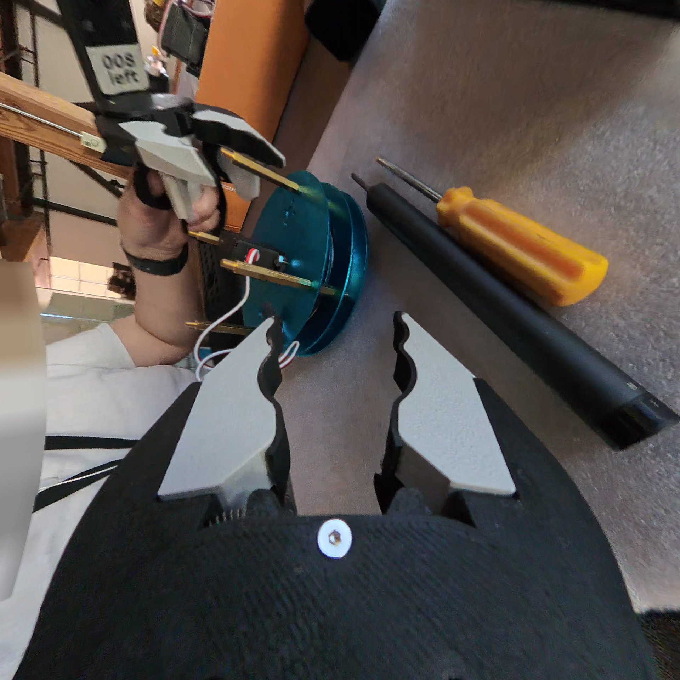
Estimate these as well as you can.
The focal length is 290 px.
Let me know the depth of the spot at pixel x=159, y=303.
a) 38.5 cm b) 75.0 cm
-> a
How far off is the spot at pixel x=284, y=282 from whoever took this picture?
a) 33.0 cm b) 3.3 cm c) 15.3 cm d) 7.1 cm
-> c
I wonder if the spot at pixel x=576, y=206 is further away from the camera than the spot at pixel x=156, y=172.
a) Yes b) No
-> b
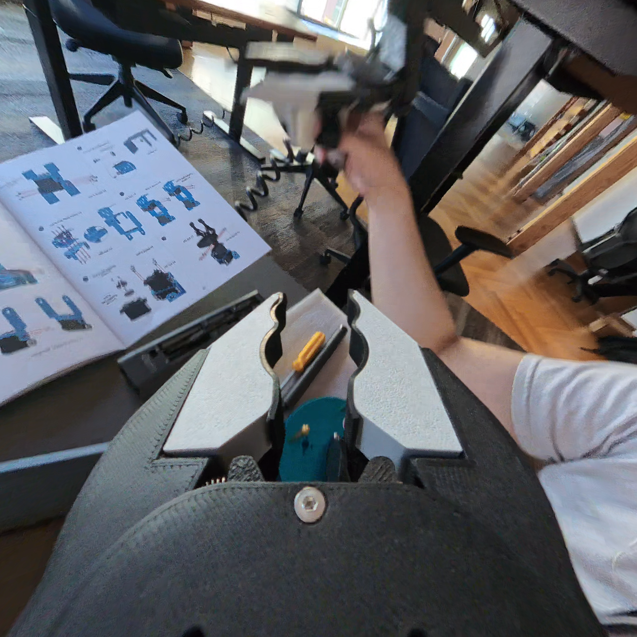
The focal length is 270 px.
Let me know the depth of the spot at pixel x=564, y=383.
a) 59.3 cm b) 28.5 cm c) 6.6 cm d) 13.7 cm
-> b
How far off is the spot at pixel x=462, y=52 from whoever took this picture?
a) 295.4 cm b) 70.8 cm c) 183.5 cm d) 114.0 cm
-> a
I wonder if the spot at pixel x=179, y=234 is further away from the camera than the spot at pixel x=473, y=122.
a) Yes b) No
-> b
